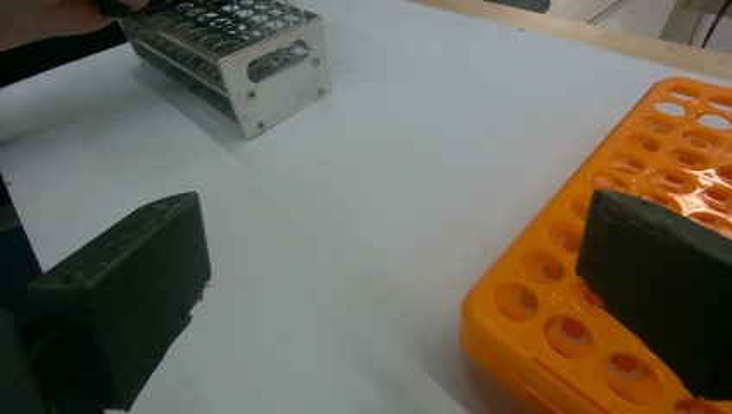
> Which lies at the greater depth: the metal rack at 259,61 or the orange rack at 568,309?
That would be the metal rack.
